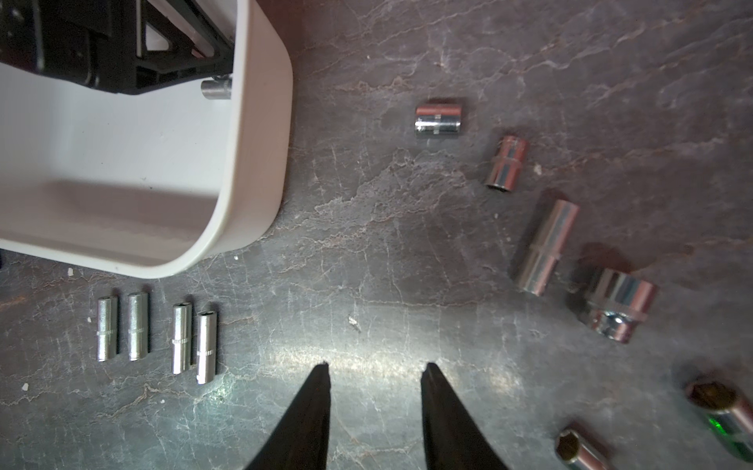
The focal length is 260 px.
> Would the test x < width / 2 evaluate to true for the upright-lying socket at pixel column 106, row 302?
Yes.
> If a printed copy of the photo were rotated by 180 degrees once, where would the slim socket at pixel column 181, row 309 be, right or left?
Right.
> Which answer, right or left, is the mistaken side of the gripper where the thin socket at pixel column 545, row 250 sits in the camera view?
Left.
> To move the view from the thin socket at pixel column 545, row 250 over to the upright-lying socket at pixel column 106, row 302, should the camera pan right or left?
Left.
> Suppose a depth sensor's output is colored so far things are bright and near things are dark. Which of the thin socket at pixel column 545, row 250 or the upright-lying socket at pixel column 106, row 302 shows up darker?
The thin socket.
